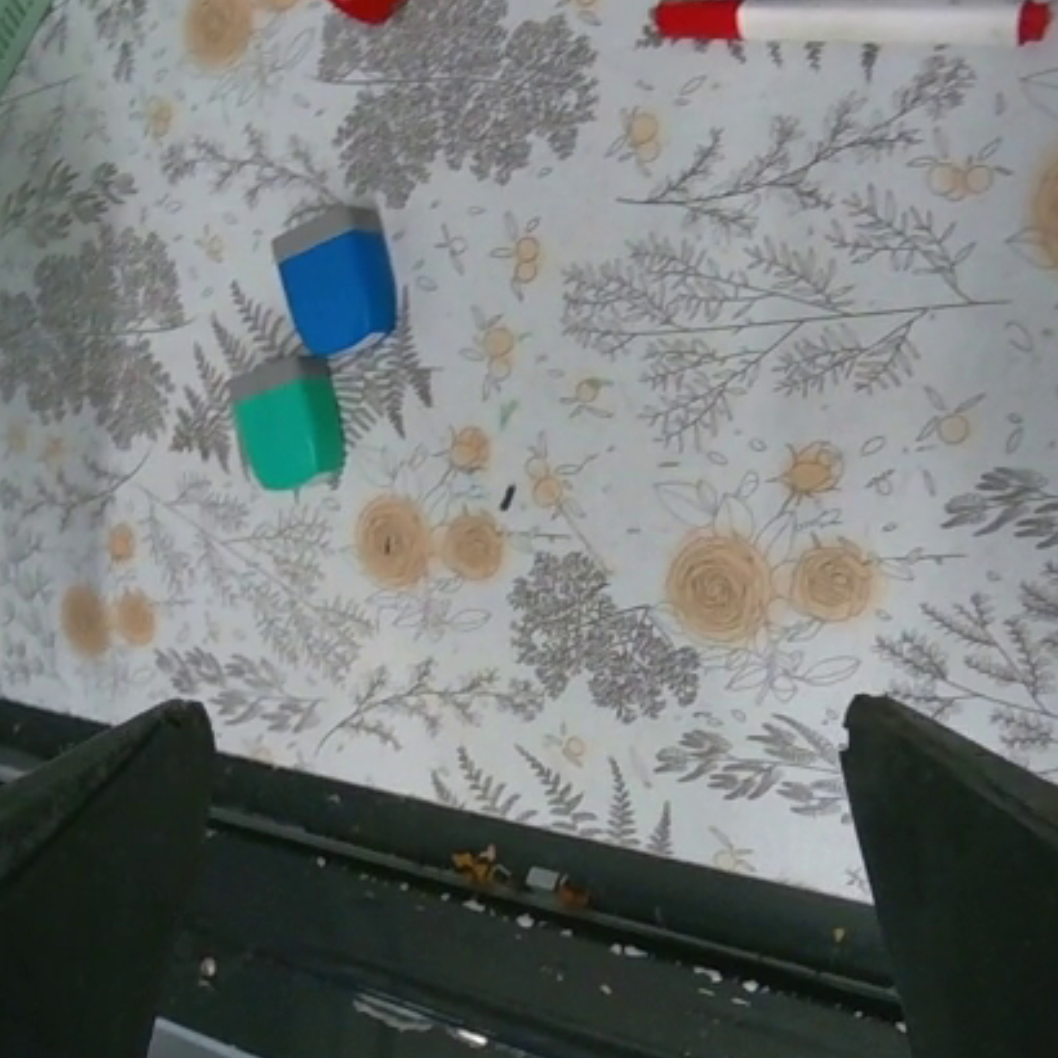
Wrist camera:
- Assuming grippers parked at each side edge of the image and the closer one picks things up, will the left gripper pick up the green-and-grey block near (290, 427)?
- yes
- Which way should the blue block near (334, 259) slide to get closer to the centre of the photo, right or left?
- right
